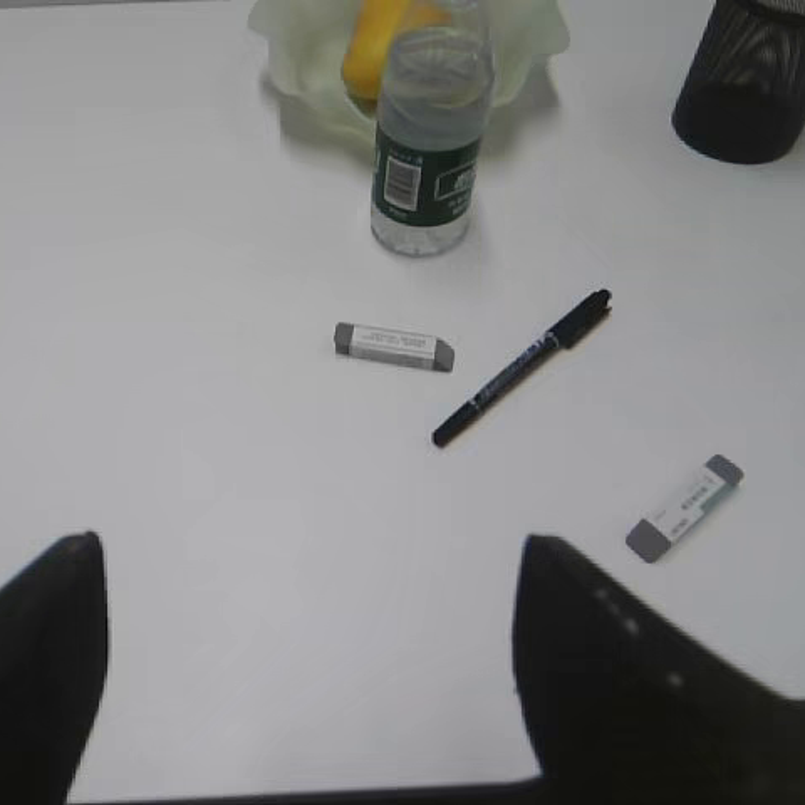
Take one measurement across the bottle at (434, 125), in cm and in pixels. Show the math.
Actual size ~ 5.5 cm
Endpoints: (377, 115), (481, 134)
Size in pixels = sqrt((481 - 377)**2 + (134 - 115)**2) = 106 px
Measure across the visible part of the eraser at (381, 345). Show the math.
Actual size ~ 6.5 cm
Endpoints: (334, 338), (453, 356)
Size in pixels = sqrt((453 - 334)**2 + (356 - 338)**2) = 120 px
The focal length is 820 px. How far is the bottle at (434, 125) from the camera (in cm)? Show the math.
Depth = focal length * actual size / size in pixels = 820 * 5.5 / 106 = 42.5 cm
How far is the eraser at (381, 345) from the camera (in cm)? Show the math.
Depth = focal length * actual size / size in pixels = 820 * 6.5 / 120 = 44.4 cm
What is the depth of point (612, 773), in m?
0.088
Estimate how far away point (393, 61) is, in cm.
41.8
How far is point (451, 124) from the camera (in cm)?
42.2
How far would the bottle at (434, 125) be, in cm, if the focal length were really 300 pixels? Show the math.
Depth = focal length * actual size / size in pixels = 300 * 5.5 / 106 = 15.6 cm
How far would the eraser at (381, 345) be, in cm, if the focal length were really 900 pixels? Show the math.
Depth = focal length * actual size / size in pixels = 900 * 6.5 / 120 = 48.8 cm
